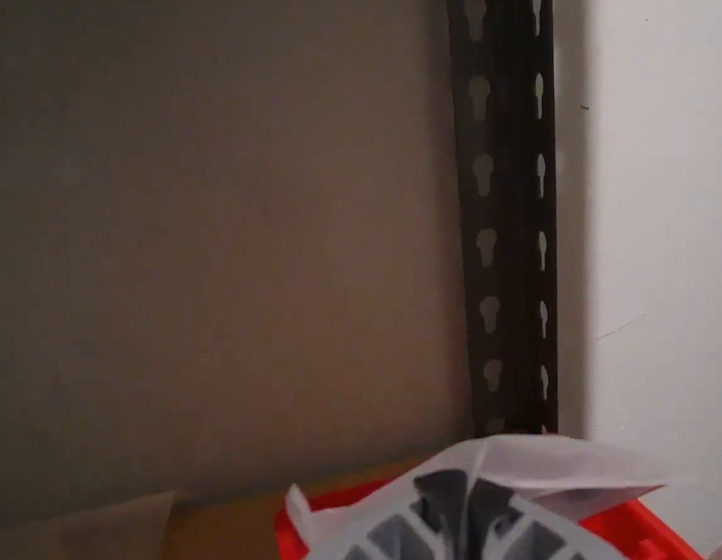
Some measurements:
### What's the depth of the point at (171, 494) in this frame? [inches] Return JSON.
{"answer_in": 10.3}

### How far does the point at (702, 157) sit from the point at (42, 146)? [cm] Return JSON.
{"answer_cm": 36.3}

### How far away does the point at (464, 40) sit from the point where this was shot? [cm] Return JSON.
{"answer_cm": 29.7}

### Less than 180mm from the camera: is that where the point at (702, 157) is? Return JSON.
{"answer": false}

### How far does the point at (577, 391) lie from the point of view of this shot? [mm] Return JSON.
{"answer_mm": 382}

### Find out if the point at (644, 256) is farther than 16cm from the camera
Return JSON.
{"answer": true}

